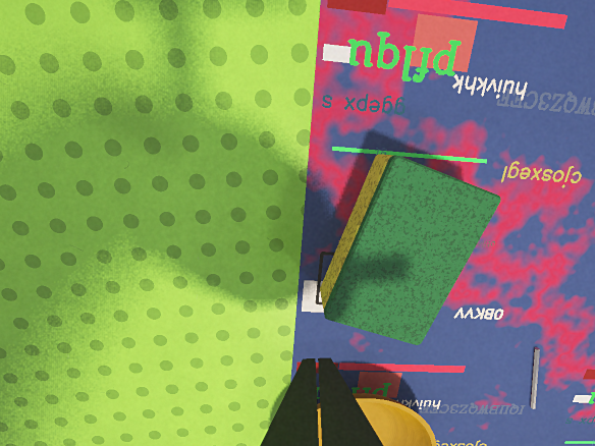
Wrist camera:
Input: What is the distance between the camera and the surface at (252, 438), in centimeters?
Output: I'd say 19.2 centimeters.
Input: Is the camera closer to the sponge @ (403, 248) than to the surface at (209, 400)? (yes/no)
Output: Yes.
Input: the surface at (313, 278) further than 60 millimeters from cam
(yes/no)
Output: Yes.
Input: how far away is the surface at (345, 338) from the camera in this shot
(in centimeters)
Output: Around 17.0 centimeters.
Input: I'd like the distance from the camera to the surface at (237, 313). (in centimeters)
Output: 16.4 centimeters.
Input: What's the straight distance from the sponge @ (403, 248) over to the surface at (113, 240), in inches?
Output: Roughly 6.0 inches in a straight line.
